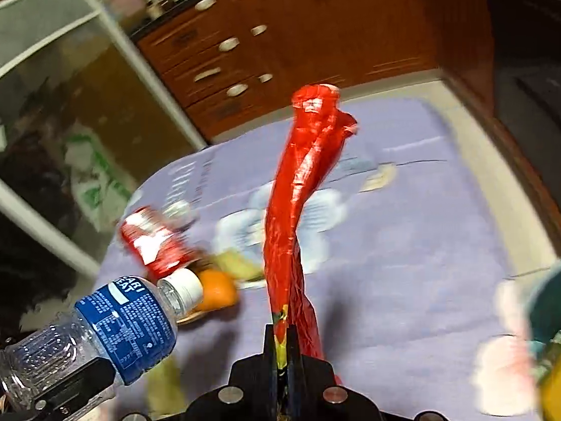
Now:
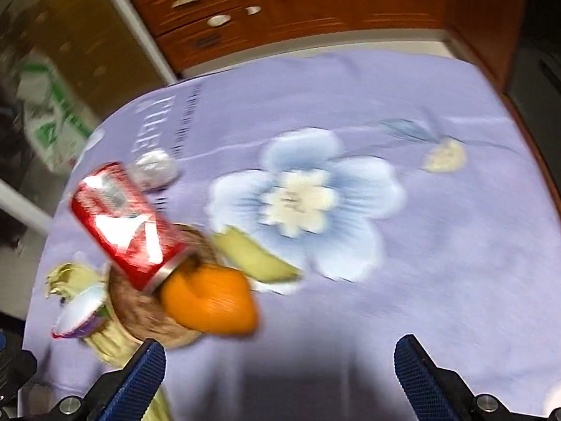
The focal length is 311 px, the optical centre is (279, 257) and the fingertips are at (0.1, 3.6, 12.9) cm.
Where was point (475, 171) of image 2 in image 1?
[404, 184]
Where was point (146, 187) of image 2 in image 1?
[171, 227]
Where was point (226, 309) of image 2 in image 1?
[215, 295]
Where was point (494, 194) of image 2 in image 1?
[421, 199]
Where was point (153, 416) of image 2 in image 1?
[167, 376]
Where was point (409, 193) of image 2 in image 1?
[349, 209]
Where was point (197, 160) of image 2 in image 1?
[210, 207]
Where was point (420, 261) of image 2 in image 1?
[356, 254]
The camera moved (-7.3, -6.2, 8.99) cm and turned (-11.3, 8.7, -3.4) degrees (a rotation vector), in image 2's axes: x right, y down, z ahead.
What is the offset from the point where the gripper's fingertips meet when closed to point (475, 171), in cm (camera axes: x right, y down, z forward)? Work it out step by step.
In image 1: (404, 184)
Lens distortion: too large to triangulate
Estimated depth ≈ 22.7 cm
Right of the camera ≈ 17.3 cm
Down from the camera ≈ -7.6 cm
Offset = (right, down, depth) − fingertips = (17.3, -7.6, 22.7) − (0.1, 3.6, 12.9) = (17.2, -11.2, 9.8) cm
Between the fingers? no
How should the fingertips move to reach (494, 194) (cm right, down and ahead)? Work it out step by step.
In image 1: (421, 199)
Lens distortion: too large to triangulate
Estimated depth ≈ 21.4 cm
Right of the camera ≈ 18.3 cm
Down from the camera ≈ -5.4 cm
Offset = (right, down, depth) − fingertips = (18.3, -5.4, 21.4) − (0.1, 3.6, 12.9) = (18.2, -9.0, 8.5) cm
Between the fingers? no
